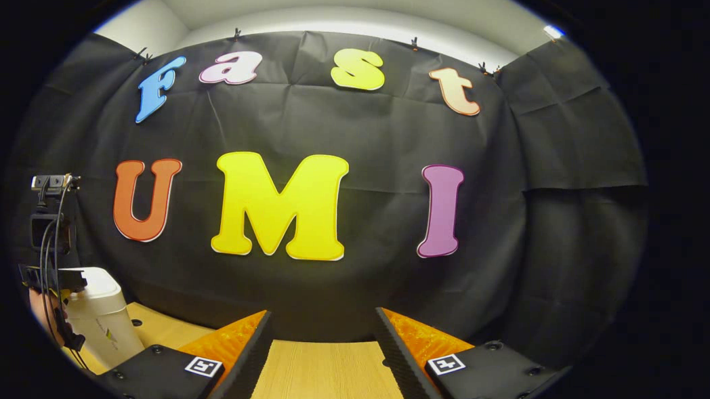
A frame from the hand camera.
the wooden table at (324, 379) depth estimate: 14.7 inches.
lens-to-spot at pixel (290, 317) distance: 20.1 inches.
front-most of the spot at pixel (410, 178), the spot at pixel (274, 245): The spot at pixel (274, 245).
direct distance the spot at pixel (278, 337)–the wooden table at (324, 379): 8.7 inches.
